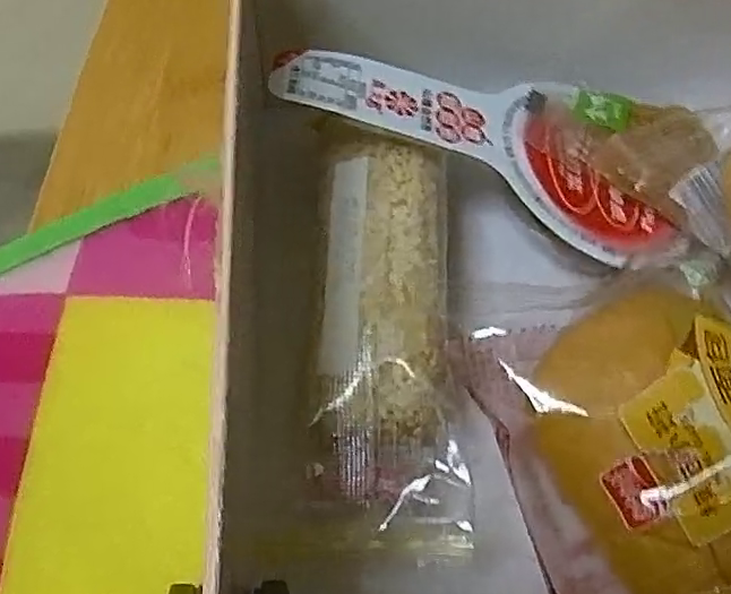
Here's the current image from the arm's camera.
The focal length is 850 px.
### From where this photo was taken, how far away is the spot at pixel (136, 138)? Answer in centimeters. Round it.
Roughly 26 cm.

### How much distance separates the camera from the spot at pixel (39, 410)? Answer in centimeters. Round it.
Roughly 20 cm.

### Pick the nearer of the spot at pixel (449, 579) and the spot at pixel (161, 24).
The spot at pixel (449, 579).

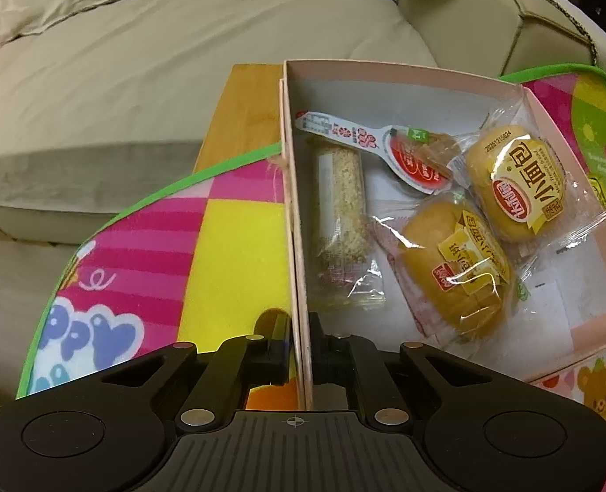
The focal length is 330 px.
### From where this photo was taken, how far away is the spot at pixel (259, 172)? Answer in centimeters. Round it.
Roughly 23 cm.

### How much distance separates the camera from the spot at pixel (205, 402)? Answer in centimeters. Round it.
Roughly 6 cm.

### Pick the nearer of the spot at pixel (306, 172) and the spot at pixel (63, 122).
The spot at pixel (306, 172).

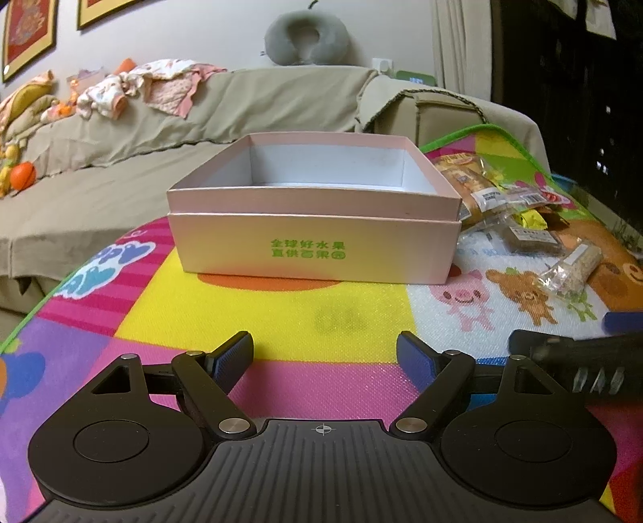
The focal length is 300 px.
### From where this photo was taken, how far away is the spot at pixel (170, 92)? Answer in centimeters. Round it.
Roughly 89 cm.

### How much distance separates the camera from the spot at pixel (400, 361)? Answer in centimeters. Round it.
Roughly 14 cm.

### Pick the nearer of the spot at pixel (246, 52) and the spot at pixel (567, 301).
The spot at pixel (567, 301).

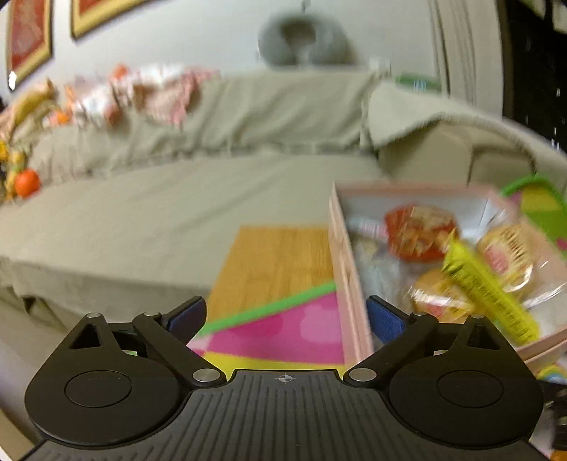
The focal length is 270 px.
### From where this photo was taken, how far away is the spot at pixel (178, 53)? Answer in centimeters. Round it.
Roughly 92 cm.

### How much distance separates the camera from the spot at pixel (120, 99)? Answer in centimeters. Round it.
Roughly 73 cm.

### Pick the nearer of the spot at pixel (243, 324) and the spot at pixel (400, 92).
The spot at pixel (243, 324).

